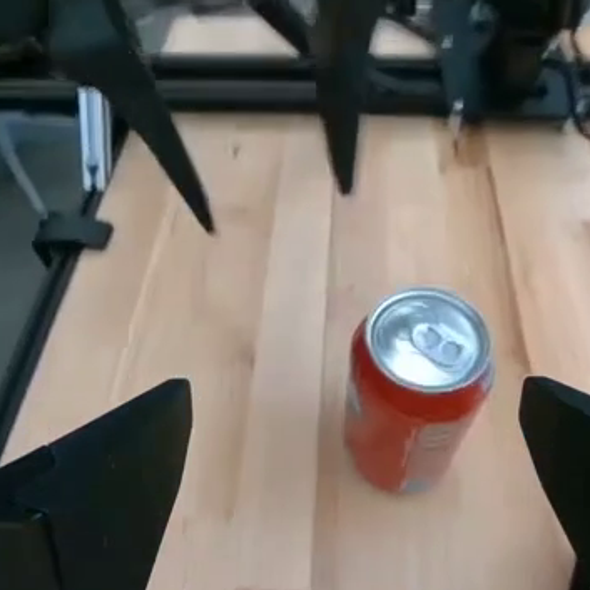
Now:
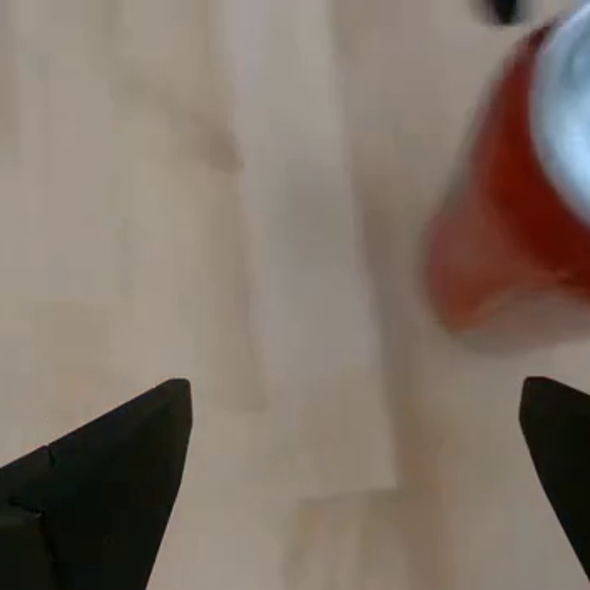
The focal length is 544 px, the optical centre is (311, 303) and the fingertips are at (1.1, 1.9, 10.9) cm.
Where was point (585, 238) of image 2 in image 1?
[402, 391]
